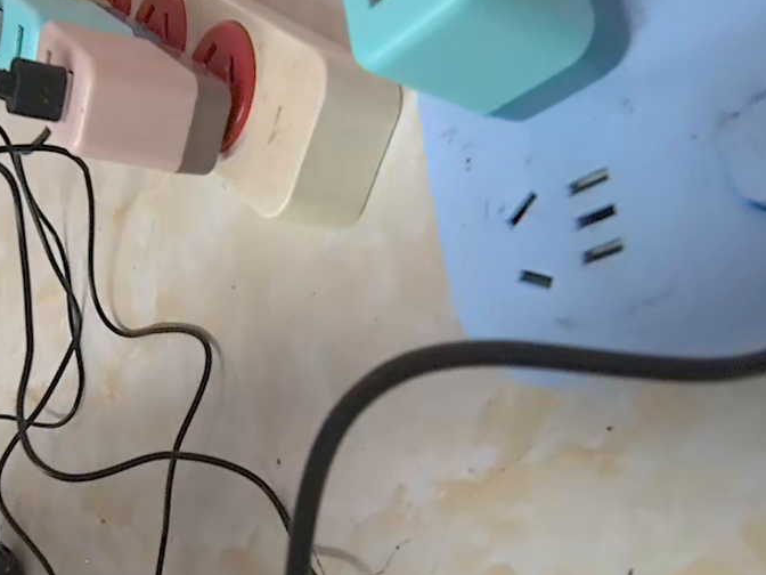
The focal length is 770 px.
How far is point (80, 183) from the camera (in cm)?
38.6
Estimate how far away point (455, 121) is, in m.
0.167
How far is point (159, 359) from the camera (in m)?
0.327
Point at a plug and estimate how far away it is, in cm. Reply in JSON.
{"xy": [143, 104], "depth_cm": 20.9}
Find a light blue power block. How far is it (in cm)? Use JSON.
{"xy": [485, 14], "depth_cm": 11.5}
